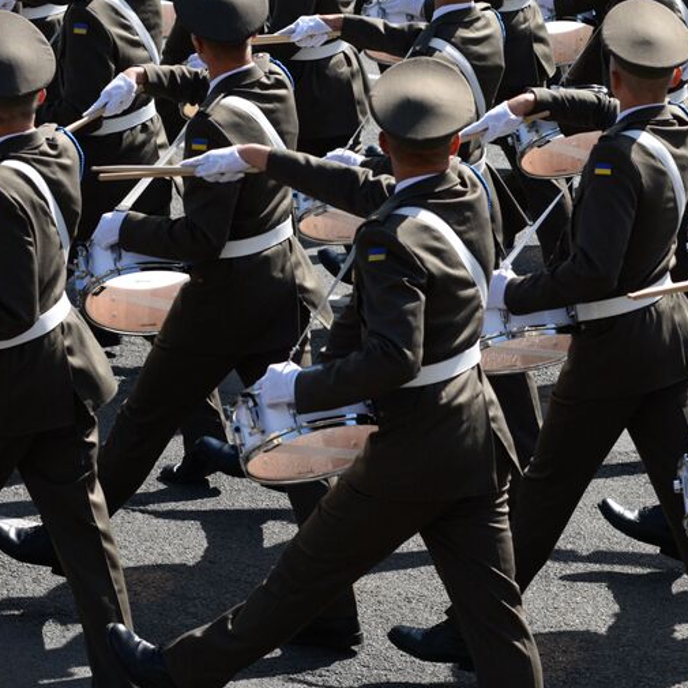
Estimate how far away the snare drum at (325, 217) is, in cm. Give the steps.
Edges: (296, 214), (354, 237)
Real span ≈ 22.0 cm
Span in the image = √((354 − 296)² + (237 − 214)²) = 62 px
Focal length ≈ 2580 px
Distance = focal length × real span ÷ span in the image = 2580 × 22.0 ÷ 62 = 915.5 cm
